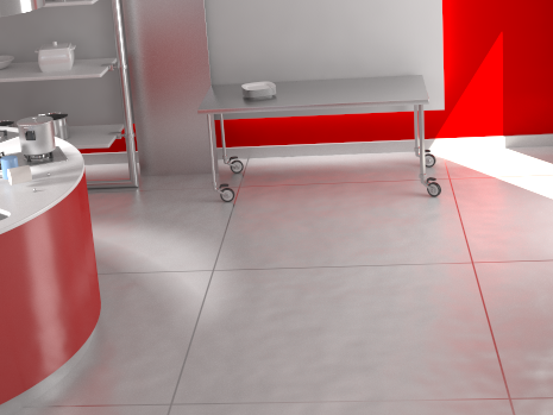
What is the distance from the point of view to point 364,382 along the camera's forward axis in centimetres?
490

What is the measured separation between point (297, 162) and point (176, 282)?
2.27m

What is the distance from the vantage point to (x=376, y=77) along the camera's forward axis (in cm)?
762

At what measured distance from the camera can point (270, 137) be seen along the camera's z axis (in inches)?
323

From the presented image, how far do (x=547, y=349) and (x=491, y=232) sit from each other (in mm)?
1513

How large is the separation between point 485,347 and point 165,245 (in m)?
2.31

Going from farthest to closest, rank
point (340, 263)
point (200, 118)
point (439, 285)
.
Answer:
point (200, 118) > point (340, 263) > point (439, 285)

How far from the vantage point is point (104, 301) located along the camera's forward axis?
5912mm

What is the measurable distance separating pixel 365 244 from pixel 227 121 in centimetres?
216

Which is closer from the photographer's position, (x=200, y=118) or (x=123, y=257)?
(x=123, y=257)

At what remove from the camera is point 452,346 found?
5.17 meters

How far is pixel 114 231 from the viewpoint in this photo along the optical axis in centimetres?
694

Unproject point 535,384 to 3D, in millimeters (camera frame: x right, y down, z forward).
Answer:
(1155, 786, 4788)

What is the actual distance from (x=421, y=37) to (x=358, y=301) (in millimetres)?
2611

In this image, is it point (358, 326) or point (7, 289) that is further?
point (358, 326)

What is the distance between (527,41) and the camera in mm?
7818

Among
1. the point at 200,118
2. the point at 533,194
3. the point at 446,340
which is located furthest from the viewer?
the point at 200,118

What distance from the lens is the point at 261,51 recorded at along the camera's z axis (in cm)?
768

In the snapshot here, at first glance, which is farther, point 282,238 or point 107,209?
point 107,209

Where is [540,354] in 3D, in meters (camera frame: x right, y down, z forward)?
(1.24, 0.69, 5.04)

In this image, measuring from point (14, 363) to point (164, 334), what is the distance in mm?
944

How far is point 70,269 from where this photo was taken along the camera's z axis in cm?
505

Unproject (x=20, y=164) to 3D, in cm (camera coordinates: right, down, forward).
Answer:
(-132, -22, 543)
